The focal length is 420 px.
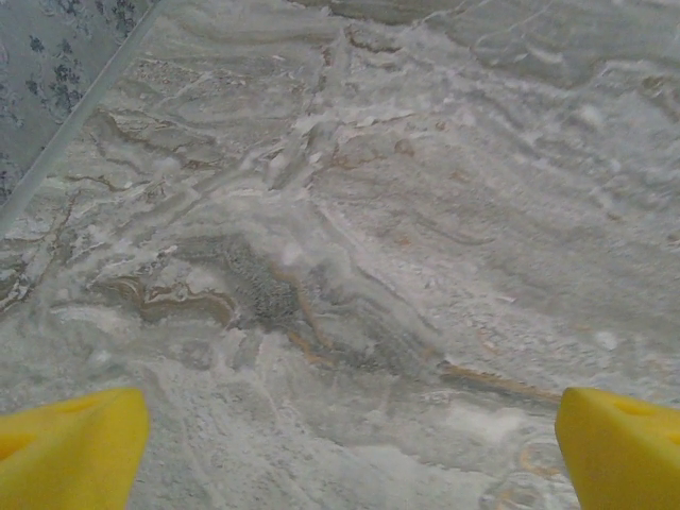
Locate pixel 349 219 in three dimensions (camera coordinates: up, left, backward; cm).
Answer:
(2.2, -0.2, -25.9)

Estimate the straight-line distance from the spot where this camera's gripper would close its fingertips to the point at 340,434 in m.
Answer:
0.12

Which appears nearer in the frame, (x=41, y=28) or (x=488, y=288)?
(x=488, y=288)

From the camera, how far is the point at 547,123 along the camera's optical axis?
0.970 feet

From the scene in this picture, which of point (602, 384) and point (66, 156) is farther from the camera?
point (66, 156)

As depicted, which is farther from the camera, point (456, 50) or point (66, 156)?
point (456, 50)

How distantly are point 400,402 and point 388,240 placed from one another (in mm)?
93

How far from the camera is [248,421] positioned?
20.3 centimetres

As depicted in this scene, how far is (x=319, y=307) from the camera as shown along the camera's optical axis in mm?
231

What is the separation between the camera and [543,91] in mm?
312

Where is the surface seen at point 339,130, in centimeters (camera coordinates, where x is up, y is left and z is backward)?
(8.9, 0.4, -29.7)

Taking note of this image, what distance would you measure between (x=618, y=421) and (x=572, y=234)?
0.20 metres

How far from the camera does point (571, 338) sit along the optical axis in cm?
21.9

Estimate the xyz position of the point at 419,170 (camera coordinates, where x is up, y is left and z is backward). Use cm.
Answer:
(5.7, -4.9, -27.7)

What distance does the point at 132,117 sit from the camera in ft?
1.01

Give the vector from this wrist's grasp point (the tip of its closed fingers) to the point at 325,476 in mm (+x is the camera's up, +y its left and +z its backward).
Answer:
(-66, 10, -97)

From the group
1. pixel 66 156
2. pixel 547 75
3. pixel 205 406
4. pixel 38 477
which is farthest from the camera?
pixel 547 75

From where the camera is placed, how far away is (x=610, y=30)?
0.35m

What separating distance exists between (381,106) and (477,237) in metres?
0.13

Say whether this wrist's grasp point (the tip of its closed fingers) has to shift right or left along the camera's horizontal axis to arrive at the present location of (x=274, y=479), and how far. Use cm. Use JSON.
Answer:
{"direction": "left", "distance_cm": 3.4}

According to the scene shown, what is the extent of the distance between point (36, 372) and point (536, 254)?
0.28 m

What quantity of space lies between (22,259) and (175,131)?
5.04 inches

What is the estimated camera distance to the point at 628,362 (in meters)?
0.21

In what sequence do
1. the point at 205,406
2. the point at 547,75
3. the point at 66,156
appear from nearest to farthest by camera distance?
the point at 205,406 → the point at 66,156 → the point at 547,75

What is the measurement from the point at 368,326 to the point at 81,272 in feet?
0.56

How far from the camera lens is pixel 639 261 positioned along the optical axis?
0.788 feet

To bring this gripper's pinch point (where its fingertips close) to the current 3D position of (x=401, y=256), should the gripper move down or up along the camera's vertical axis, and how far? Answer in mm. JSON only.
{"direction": "up", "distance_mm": 34}
